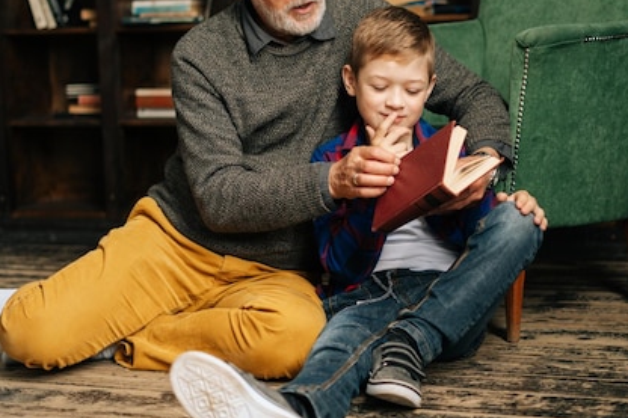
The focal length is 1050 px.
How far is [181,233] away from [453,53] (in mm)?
1029

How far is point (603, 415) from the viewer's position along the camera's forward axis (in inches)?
72.5

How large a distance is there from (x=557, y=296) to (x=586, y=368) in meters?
0.70

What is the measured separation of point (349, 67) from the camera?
213 centimetres

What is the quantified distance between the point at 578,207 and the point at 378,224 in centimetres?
80

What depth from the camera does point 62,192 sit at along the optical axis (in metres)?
4.59

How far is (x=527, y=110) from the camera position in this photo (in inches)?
91.6

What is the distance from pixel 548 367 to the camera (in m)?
2.16

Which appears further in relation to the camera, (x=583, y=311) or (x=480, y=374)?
(x=583, y=311)

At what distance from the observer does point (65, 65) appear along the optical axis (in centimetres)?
450

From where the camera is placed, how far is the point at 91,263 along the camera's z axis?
2230mm

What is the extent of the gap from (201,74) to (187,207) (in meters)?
0.30

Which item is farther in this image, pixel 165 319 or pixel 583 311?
pixel 583 311

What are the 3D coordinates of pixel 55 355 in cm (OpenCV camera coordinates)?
(-53, 30, 218)

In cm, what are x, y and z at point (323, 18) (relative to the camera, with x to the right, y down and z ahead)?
(2, -40, 220)

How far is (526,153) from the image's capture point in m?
2.35

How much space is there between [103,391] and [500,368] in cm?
80

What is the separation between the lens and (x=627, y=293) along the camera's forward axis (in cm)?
283

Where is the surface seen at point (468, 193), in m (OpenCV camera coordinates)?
(0.29, -0.03, 1.95)

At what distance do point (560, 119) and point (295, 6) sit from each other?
70 cm

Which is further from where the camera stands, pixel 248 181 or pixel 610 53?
pixel 610 53

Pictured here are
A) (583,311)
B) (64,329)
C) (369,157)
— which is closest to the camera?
(369,157)

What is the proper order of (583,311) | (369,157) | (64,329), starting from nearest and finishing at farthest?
1. (369,157)
2. (64,329)
3. (583,311)
